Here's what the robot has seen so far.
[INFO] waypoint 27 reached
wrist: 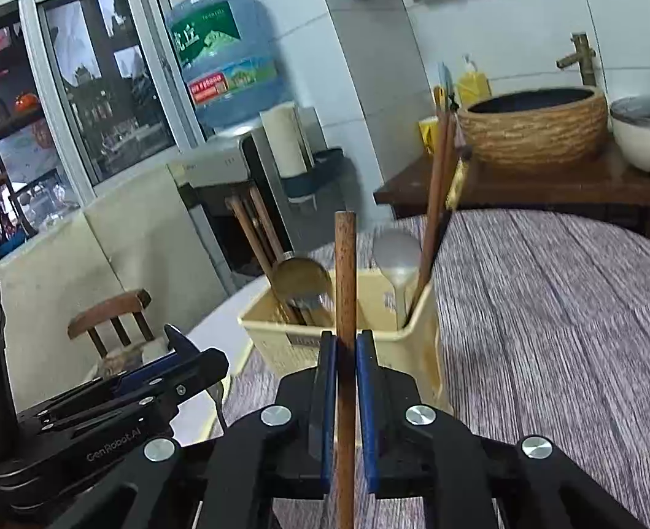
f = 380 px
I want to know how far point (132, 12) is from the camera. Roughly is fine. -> 88 cm
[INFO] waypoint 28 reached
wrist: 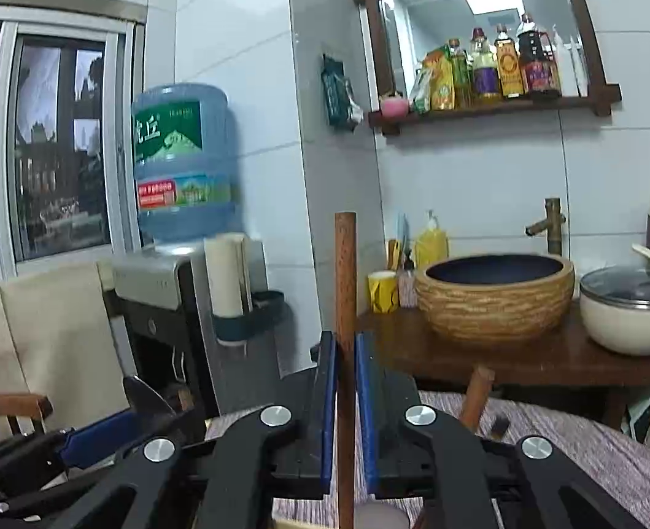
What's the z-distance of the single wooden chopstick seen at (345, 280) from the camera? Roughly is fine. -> 13 cm
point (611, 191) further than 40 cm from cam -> yes
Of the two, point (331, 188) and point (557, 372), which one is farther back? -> point (331, 188)
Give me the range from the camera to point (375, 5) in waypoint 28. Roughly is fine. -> 102 cm
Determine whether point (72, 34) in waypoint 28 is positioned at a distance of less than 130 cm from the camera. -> yes
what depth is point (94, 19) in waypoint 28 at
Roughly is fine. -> 79 cm
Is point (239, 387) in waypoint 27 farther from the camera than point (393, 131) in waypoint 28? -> no
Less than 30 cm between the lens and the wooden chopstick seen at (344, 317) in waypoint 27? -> yes
